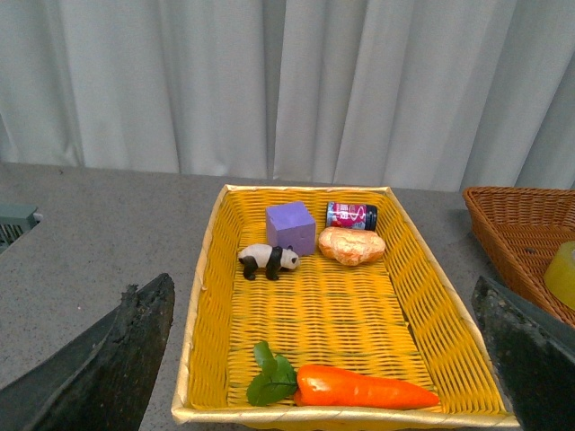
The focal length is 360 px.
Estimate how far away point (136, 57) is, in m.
0.621
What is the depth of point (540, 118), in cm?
65.2
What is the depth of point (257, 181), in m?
0.735
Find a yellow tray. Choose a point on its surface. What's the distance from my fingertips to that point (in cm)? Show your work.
Where the fingertips would meet: at (323, 286), depth ≈ 10.2 cm
Yellow tray: at (390, 318), depth ≈ 43.6 cm
Forward = object depth - fingertip depth = 43.6 - 10.2 = 33.4 cm
Right of the fingertips ≈ 11.5 cm
Down from the fingertips ≈ 10.0 cm
Total distance = √(forward² + right² + down²) = √(33.4² + 11.5² + 10.0²) = 36.7 cm
